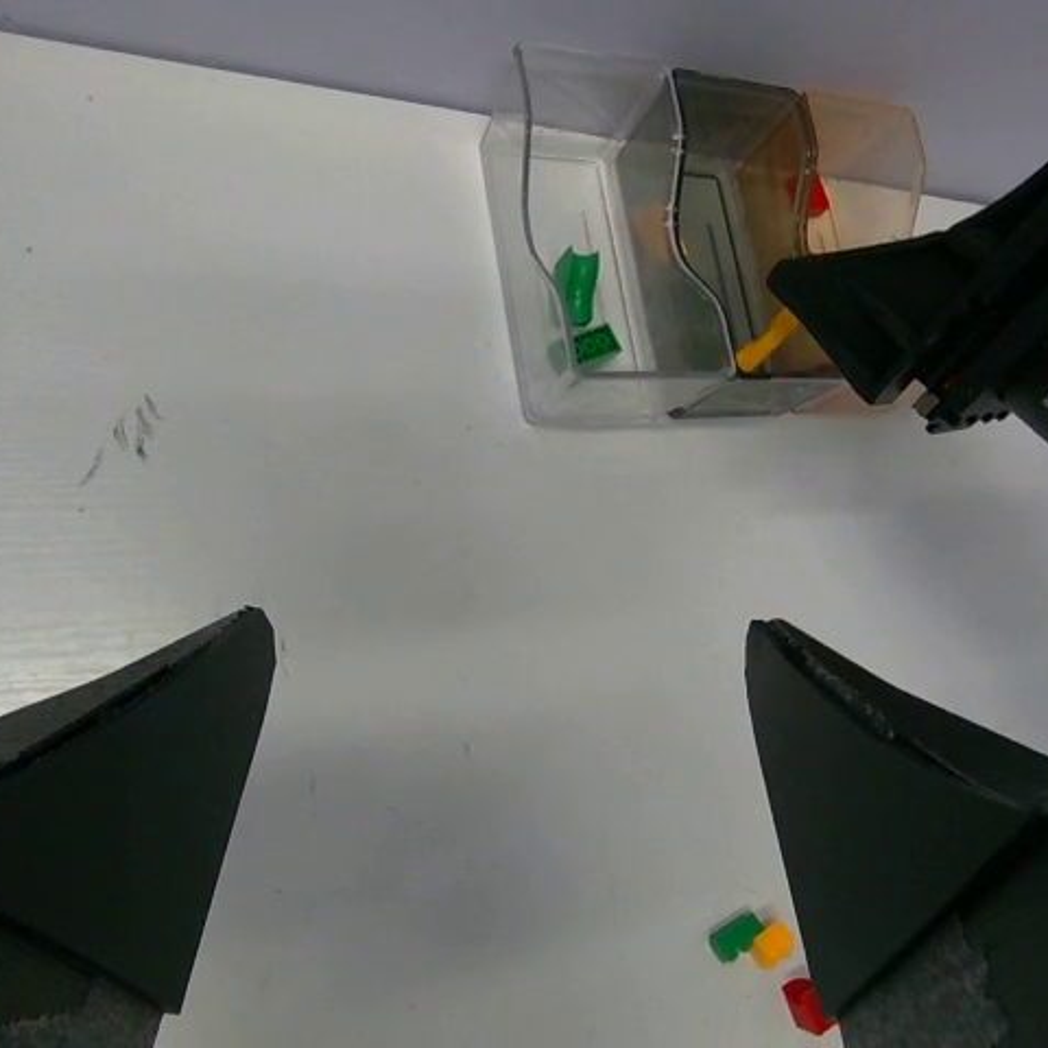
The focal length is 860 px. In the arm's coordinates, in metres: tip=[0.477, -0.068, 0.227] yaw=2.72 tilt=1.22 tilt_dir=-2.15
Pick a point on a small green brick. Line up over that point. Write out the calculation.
Small green brick: pixel (730, 939)
Spot straight below the gripper: (321, 722)
Gap right in the image ≈ 0.186 m
Gap up in the image ≈ -0.088 m
Image right, in the arm's axes = (cos(yaw), sin(yaw)) = (cos(2.72), sin(2.72)) = (-0.912, 0.409)
Image up, in the arm's axes = (-sin(yaw), cos(yaw)) = (-0.409, -0.912)
Move = gap right × image right + gap up × image up = 0.186 × (-0.912, 0.409) + (-0.088) × (-0.409, -0.912) = (-0.134, 0.156) m
Target = tip + move = (0.477, -0.068) + (-0.134, 0.156) = (0.343, 0.088) m
Length of the move = √((-0.134)² + 0.156²) = 0.206 m
Lined up already (within 0.02 m)? 0.206 ≥ 0.02, so no
